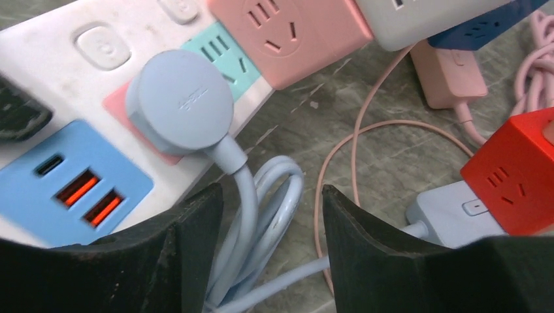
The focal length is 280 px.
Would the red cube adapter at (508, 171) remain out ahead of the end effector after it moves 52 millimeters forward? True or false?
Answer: false
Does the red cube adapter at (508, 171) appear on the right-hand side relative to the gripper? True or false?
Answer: true
